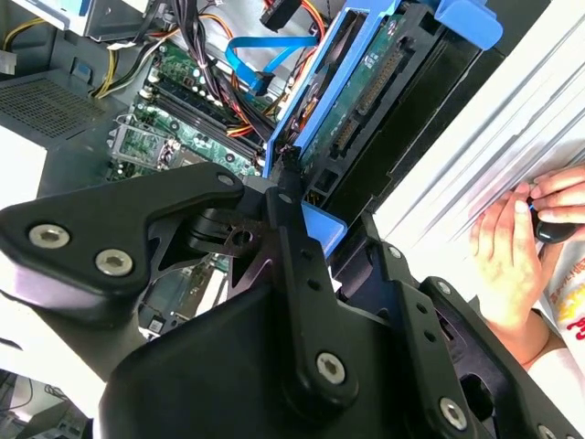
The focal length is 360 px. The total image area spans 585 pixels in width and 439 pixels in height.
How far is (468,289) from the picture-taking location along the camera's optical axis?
0.535 meters

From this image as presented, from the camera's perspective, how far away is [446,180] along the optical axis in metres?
0.453

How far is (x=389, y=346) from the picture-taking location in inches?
3.33

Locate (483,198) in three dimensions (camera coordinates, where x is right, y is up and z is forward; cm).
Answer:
(24.7, 2.5, 46.1)

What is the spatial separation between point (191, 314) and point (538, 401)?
0.415m

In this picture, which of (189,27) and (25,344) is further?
(189,27)

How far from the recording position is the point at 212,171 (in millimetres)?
108

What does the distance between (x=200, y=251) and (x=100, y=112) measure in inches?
14.06

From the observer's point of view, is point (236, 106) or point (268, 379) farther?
point (236, 106)

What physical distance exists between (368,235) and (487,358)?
0.177 ft

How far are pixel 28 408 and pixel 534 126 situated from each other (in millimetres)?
2814

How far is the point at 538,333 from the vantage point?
557 millimetres

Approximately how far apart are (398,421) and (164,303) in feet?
1.348

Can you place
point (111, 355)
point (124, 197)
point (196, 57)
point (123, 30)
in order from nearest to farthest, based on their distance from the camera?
point (111, 355) < point (124, 197) < point (123, 30) < point (196, 57)

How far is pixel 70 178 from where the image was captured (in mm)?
387

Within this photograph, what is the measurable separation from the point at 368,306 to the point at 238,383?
0.061 meters

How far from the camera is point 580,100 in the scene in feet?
1.298

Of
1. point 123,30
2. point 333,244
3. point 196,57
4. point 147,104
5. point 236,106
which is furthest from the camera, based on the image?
point 147,104

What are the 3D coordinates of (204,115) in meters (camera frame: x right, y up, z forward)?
(-0.100, 0.118, 0.418)

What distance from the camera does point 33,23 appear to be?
33.4cm

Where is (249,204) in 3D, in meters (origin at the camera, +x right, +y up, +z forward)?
(-0.013, 0.004, 0.113)

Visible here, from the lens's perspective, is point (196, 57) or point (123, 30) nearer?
point (123, 30)

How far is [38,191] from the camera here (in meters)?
0.334
